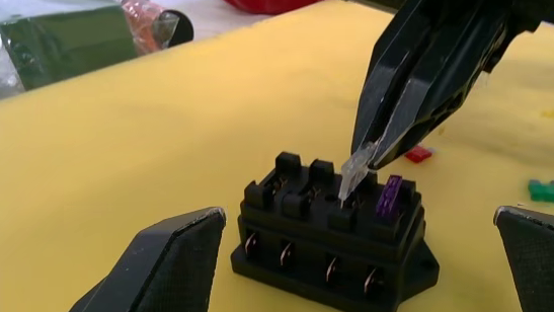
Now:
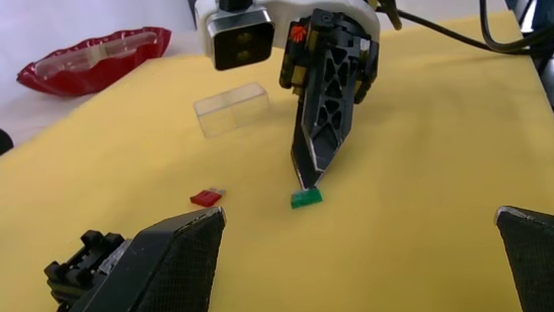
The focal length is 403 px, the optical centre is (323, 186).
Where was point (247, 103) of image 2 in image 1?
hidden
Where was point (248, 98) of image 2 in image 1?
hidden
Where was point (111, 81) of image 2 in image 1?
[291, 8]
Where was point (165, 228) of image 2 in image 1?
on the gripper
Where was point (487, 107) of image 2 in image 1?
out of view
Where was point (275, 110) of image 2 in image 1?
[489, 83]
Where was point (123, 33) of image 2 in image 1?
out of view
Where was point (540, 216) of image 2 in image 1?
on the gripper
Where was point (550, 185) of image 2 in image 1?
out of view
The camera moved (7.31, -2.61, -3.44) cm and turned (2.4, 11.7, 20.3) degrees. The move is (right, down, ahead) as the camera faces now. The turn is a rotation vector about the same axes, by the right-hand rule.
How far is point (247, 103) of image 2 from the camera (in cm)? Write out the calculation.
Same point in image 1: hidden, so can't triangulate
Depth by eye ≈ 35.4 cm
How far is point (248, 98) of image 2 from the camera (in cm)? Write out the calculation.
Same point in image 1: hidden, so can't triangulate
Depth by eye ≈ 35.1 cm
